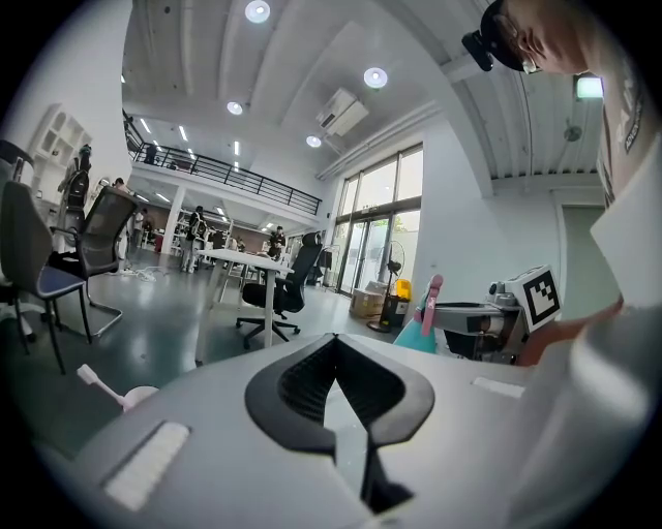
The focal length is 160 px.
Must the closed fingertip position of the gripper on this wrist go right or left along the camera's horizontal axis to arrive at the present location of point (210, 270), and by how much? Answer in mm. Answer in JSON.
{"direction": "left", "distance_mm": 3221}

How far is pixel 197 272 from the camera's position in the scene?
9.545ft

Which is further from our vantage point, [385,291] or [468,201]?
[385,291]

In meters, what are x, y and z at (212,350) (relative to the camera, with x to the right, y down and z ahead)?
(-0.889, 0.654, 0.901)

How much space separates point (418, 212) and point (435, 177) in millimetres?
844

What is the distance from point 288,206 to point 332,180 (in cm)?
216.3

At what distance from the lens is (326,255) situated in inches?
202.60

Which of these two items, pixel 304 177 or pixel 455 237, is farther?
pixel 304 177

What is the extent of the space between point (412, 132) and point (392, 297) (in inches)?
161.25

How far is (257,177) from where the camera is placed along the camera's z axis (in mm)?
5004

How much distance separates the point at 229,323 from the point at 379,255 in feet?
11.04

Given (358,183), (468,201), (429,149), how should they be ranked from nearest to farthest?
(468,201) < (429,149) < (358,183)

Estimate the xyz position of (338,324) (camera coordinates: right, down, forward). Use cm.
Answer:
(8.9, 90.0, 216.5)

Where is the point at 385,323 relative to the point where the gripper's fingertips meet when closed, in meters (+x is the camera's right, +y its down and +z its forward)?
(0.912, 1.018, 2.445)

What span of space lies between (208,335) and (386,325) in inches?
96.44

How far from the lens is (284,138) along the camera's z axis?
5120mm

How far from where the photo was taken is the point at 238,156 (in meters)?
5.60

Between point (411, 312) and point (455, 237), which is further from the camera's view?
point (411, 312)

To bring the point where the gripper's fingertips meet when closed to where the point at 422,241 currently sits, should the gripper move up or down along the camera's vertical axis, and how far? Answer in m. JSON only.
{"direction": "up", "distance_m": 0.448}

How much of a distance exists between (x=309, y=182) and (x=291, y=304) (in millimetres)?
6067

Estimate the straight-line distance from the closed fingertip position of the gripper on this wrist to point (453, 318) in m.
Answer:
0.15

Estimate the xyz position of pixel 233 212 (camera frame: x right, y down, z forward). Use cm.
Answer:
(-444.7, -227.0, 615.3)

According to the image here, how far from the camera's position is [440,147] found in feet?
7.99

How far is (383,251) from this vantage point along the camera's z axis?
372.8 centimetres

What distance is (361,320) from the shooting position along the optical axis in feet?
8.46

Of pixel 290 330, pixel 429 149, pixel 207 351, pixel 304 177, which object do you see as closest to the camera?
pixel 207 351

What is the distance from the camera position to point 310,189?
20.105 feet
